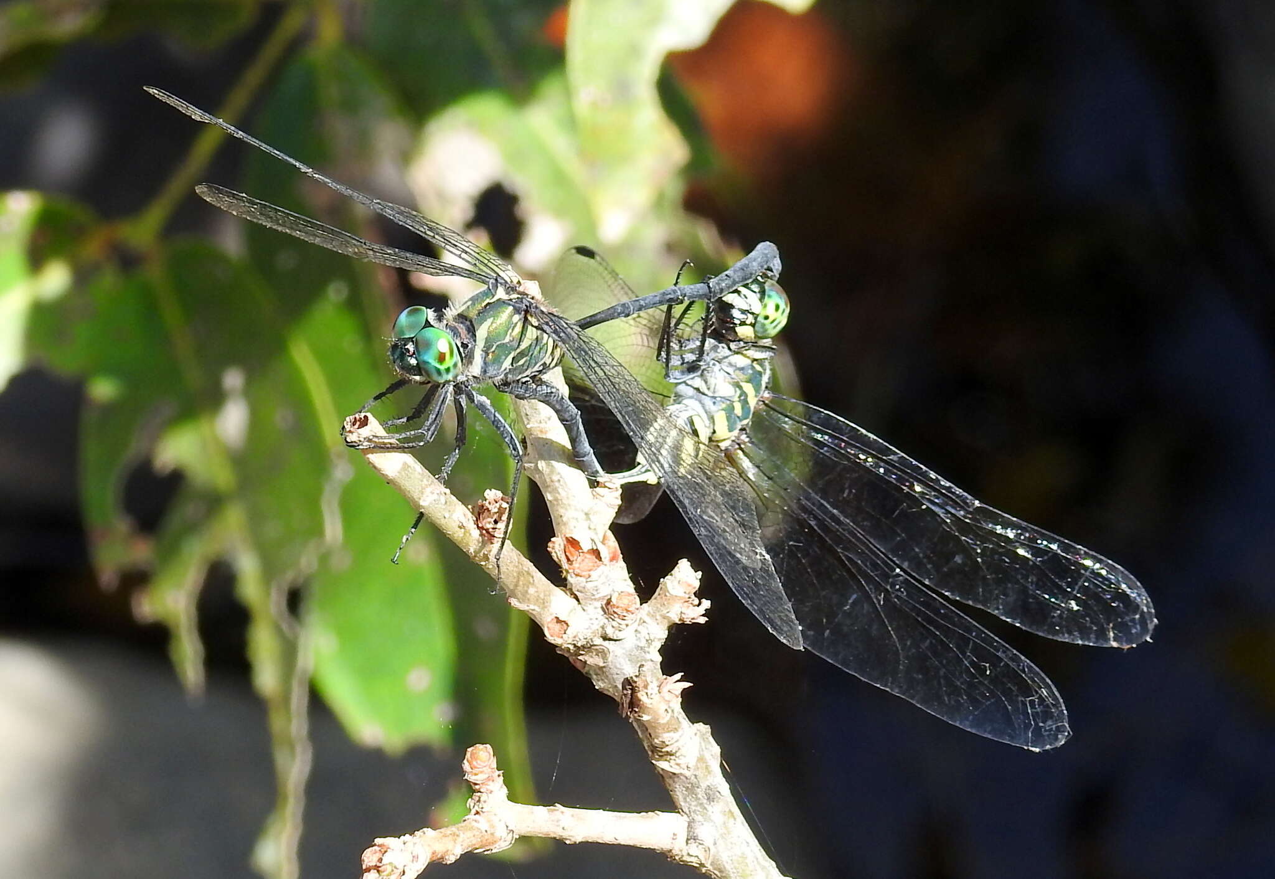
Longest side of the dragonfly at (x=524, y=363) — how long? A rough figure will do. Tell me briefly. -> Roughly 7 centimeters.
